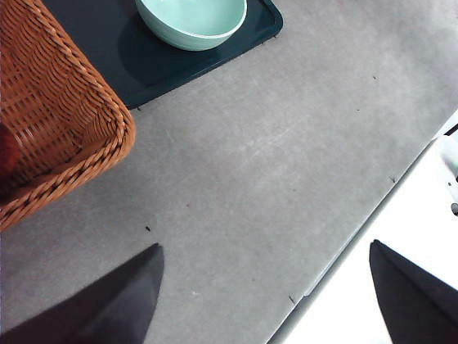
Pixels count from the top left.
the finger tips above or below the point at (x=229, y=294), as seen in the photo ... above
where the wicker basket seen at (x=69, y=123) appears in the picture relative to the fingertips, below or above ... above
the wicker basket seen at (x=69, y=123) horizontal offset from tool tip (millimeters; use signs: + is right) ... -176
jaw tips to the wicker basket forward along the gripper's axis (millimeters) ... 216
